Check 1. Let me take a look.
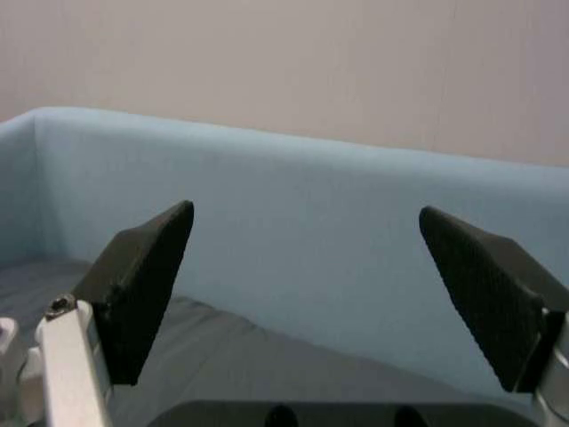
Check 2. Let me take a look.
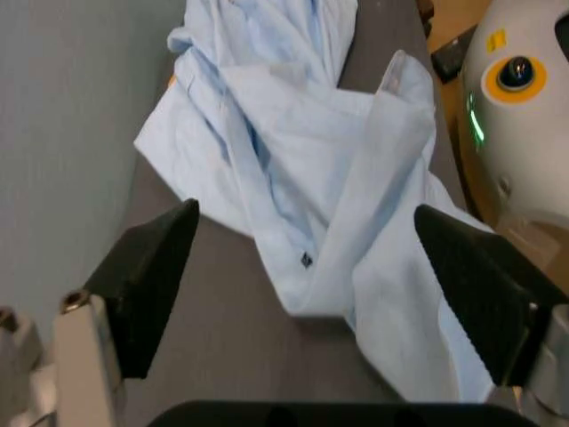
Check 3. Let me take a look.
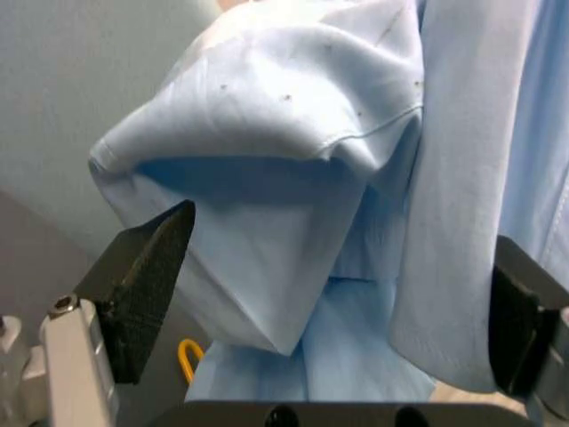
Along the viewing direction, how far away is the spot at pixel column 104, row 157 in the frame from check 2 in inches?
23.7
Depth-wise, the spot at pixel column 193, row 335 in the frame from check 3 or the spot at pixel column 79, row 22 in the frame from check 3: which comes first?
spot at pixel column 79, row 22 in the frame from check 3
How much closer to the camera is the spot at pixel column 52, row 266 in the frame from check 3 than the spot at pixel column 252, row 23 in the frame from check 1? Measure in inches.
13.6
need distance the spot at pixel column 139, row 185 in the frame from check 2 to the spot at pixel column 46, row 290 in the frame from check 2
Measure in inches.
9.0
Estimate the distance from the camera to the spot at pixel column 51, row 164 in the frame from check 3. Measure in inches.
16.7
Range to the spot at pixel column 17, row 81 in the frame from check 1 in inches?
39.8
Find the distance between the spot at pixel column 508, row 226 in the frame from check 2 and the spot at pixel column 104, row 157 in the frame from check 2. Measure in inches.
30.6
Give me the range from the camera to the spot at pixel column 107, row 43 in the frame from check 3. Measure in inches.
15.9
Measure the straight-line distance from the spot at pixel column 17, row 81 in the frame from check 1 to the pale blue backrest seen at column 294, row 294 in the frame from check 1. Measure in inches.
44.2
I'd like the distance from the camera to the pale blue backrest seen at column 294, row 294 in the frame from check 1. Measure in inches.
28.7
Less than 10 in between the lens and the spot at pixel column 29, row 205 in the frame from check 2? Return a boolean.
false
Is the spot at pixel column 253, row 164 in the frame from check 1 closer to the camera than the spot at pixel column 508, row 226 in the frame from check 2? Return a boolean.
false
